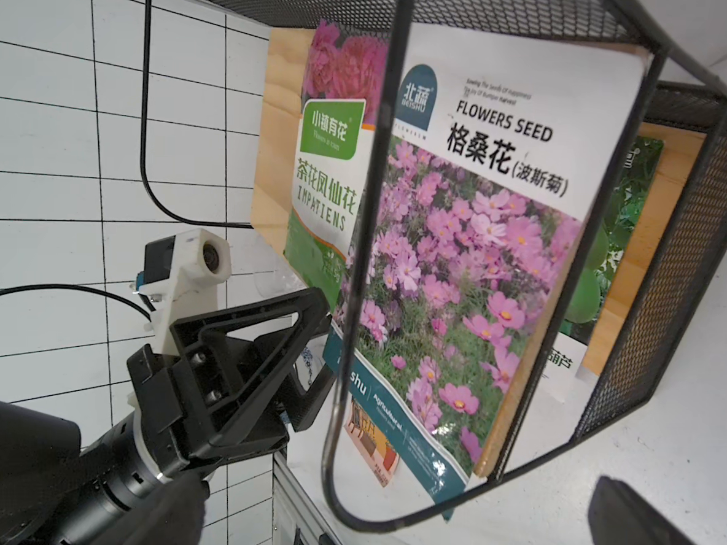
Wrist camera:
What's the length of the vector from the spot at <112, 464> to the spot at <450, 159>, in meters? 0.228 m
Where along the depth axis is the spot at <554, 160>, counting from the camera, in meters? 0.129 m
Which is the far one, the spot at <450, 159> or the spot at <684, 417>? the spot at <684, 417>
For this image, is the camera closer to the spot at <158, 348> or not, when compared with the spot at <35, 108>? yes
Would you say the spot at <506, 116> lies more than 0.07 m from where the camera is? yes
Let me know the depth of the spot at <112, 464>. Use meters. 0.233 m
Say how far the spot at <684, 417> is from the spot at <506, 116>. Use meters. 0.221 m
